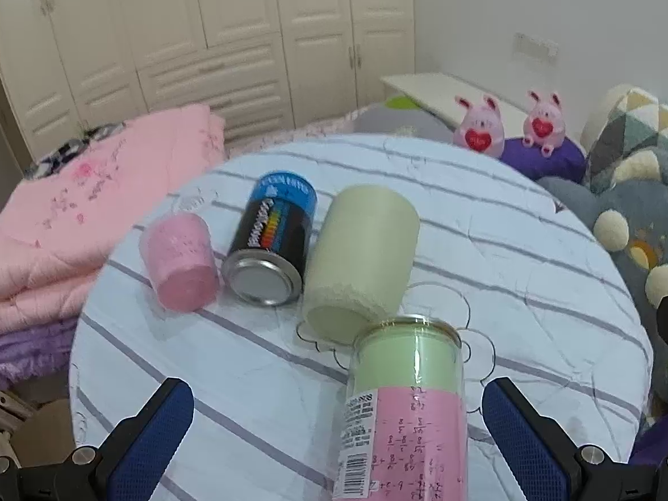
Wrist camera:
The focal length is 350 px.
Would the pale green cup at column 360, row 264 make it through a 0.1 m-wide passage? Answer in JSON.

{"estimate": true}

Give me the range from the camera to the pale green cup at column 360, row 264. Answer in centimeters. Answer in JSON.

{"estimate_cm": 22.6}

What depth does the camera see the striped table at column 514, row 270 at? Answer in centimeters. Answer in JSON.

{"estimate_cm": 28.7}

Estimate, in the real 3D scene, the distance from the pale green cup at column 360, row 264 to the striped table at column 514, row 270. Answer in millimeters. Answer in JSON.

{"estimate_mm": 157}

